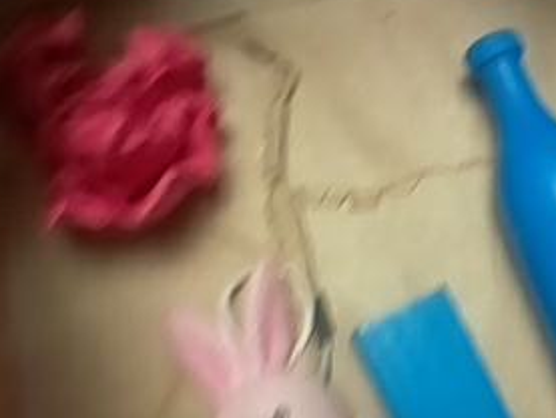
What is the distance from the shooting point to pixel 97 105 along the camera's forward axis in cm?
17.4

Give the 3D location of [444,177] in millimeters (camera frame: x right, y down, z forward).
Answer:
(49, -10, 197)

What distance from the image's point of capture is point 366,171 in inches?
7.88

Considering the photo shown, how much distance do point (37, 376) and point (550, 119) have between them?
165mm

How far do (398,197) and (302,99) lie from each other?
0.042 meters

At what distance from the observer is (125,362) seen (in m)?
0.198

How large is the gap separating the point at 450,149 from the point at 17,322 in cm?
13.9

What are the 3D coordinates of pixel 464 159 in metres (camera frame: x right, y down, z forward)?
(0.055, -0.015, 0.197)

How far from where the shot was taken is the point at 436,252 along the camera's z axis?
192 mm

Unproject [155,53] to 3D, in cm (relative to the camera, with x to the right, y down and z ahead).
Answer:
(-3.2, -4.1, 18.5)

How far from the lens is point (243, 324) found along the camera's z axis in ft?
0.623

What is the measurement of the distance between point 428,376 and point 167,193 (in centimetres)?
8.4

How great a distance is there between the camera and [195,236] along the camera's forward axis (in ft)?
0.665

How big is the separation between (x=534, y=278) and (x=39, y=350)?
0.476 ft

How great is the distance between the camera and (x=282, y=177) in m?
0.203

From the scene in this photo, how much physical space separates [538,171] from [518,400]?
66 millimetres

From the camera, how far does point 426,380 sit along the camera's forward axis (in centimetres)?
17.0

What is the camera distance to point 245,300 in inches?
7.62
